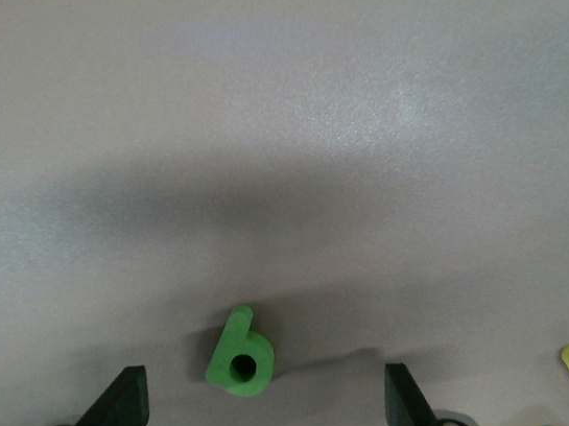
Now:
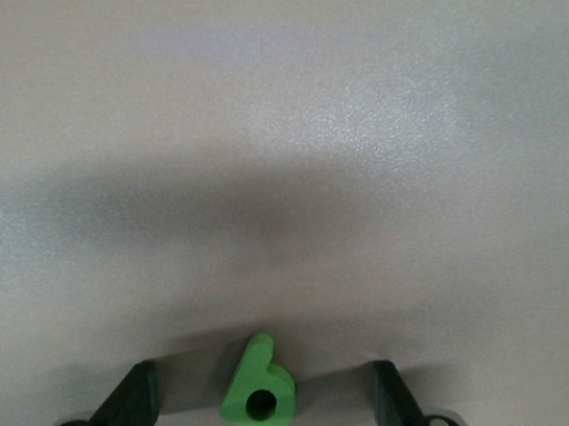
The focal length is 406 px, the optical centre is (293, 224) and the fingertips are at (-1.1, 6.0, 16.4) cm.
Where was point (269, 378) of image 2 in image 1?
[248, 343]
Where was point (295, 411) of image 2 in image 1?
[274, 374]
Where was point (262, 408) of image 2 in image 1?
[244, 371]
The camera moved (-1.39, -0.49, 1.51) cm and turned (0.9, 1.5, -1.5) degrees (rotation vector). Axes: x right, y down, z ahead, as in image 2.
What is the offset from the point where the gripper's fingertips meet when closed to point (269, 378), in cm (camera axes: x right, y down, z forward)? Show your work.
Match in image 1: (248, 343)
Lens distortion: small
With the camera's turn undone = (248, 343) rotated by (-0.9, -1.5, 1.5) degrees = (234, 349)
Disparity in x = 234 - 269 = -35 px
Pixels from centre = 234 - 293 = -59 px
Depth = (focal length * move right - pixels from centre * move ahead) / disparity = (406 * (-1.39) - (-59) * 1.51) / (-35) = (-564.34 - (-89.09)) / (-35) = -475.25 / (-35) = 13.6 cm
Right of the camera = (x - centre x) * depth / focal length = (269 - 293) * 13.6 / 406 = -0.8 cm
Down from the camera = (y - centre y) * depth / focal length = (378 - 224) * 13.6 / 406 = 5.2 cm
From the fingertips = (right, down, depth) - fingertips = (-0.8, 5.2, 13.6) - (-1.1, 6.0, 16.4) = (0.3, -0.8, -2.8) cm
If I closed now, would that point be between the fingertips? maybe
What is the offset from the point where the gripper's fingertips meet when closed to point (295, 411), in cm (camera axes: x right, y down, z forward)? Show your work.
Match in image 1: (274, 374)
Lens distortion: small
With the camera's turn undone = (274, 374) rotated by (-0.9, -1.5, 1.5) degrees = (259, 381)
Disparity in x = 259 - 295 = -36 px
Pixels from centre = 259 - 293 = -34 px
Depth = (focal length * move right - pixels from centre * move ahead) / disparity = (406 * (-1.39) - (-34) * 1.51) / (-36) = (-564.34 - (-51.34)) / (-36) = -513 / (-36) = 14.2 cm
Right of the camera = (x - centre x) * depth / focal length = (295 - 293) * 14.2 / 406 = 0.1 cm
Down from the camera = (y - centre y) * depth / focal length = (411 - 224) * 14.2 / 406 = 6.5 cm
From the fingertips = (right, down, depth) - fingertips = (0.1, 6.5, 14.2) - (-1.1, 6.0, 16.4) = (1.2, 0.5, -2.2) cm
If I closed now, would that point be between the fingertips? yes
